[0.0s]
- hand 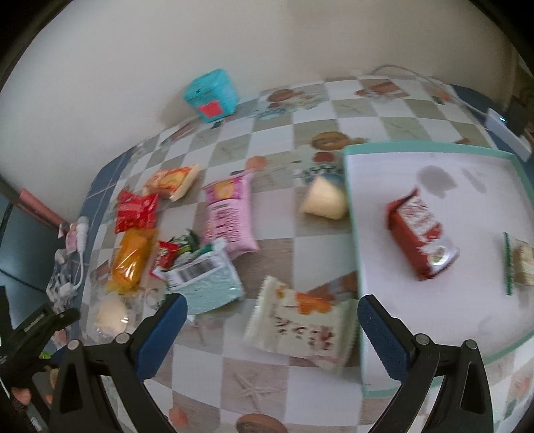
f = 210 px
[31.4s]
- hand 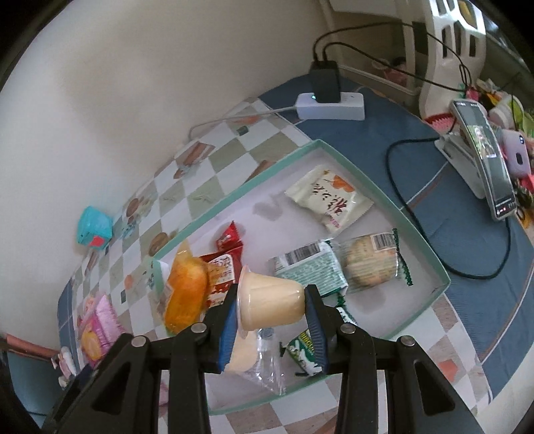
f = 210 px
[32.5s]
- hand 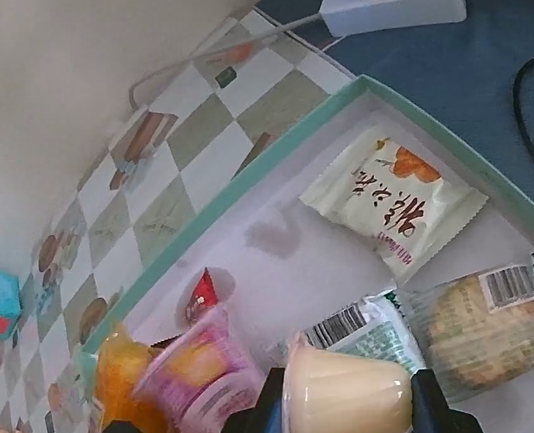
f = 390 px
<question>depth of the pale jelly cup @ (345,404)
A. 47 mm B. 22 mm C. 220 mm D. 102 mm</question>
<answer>D</answer>
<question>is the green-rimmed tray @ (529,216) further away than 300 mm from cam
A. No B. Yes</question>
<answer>A</answer>
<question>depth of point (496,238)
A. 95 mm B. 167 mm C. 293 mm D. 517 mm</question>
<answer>B</answer>
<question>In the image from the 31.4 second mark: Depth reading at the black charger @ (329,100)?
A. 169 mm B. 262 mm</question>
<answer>B</answer>
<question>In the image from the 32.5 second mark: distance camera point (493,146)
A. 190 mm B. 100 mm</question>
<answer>A</answer>
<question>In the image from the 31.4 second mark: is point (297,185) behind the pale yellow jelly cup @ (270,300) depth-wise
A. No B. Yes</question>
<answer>B</answer>
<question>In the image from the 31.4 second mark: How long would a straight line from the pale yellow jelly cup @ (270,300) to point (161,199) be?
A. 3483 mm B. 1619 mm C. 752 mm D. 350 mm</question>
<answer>D</answer>
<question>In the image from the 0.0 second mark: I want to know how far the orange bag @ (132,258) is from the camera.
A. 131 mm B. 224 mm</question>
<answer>B</answer>
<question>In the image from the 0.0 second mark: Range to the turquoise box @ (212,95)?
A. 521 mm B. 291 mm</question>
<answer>B</answer>
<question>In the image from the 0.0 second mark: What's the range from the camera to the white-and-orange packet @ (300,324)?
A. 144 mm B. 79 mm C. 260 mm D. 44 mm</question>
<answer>A</answer>
